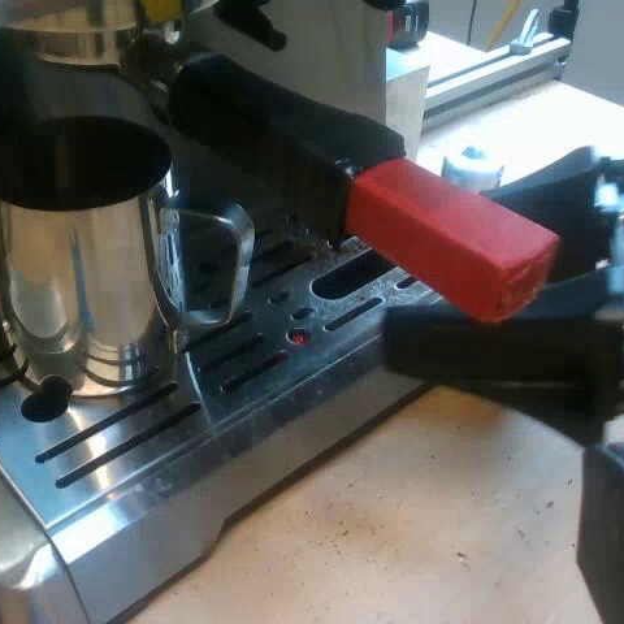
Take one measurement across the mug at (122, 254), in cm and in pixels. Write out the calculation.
Actual size ≈ 10.8 cm
Endpoints: (103, 117), (140, 383)
Size in the image = √((140 - 103)² + (383 - 117)²) = 269 px
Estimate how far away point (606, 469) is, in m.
0.108
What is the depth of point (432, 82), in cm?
63.5
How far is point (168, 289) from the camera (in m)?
0.315
